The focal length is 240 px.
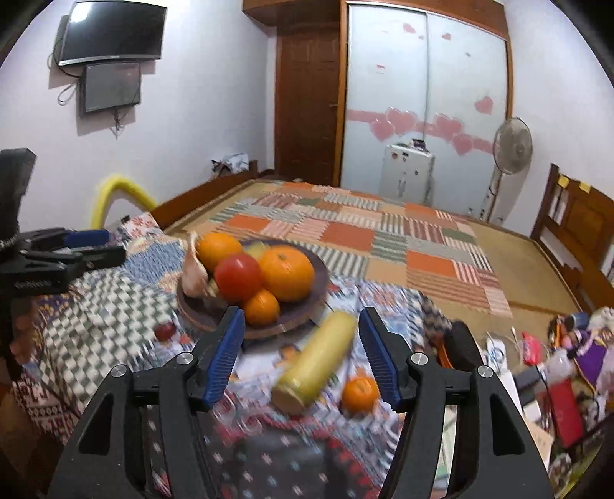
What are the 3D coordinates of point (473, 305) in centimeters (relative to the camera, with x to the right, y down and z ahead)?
(49.7, 14.6, 53.6)

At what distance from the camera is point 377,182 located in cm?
199.3

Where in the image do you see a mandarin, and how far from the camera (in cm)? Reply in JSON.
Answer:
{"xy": [360, 394], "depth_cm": 16.3}

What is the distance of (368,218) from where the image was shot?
0.990m

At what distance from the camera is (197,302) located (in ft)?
0.860

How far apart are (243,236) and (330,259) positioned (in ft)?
1.054

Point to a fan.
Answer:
[512,146]

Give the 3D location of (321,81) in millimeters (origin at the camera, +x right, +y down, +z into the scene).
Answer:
(243, -1941, 2139)

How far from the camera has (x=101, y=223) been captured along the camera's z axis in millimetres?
992

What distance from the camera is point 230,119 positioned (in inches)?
76.25

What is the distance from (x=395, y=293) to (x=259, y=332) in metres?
0.193

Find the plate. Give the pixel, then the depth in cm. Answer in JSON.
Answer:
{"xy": [307, 312], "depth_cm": 23.9}

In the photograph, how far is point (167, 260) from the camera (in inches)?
14.29

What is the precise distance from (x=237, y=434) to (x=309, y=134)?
2844mm

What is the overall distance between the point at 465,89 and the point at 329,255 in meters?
1.952

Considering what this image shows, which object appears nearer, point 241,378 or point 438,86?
point 241,378

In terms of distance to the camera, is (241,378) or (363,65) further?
(363,65)

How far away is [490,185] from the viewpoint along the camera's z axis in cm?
139.8

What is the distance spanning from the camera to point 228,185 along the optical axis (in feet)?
3.994

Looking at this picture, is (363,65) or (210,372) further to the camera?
(363,65)
